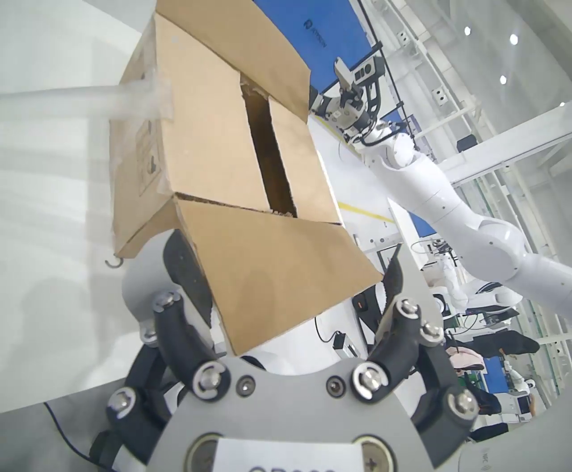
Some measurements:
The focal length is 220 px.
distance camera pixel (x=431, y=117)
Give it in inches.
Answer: 226.0 in.
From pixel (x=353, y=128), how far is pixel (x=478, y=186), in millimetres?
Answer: 8839 mm.
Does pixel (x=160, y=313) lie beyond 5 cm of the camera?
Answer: Yes.
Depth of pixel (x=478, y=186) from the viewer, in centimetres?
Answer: 673.4 cm.
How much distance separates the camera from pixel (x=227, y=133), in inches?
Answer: 9.6 in.
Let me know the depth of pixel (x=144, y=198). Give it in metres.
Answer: 0.193 m.
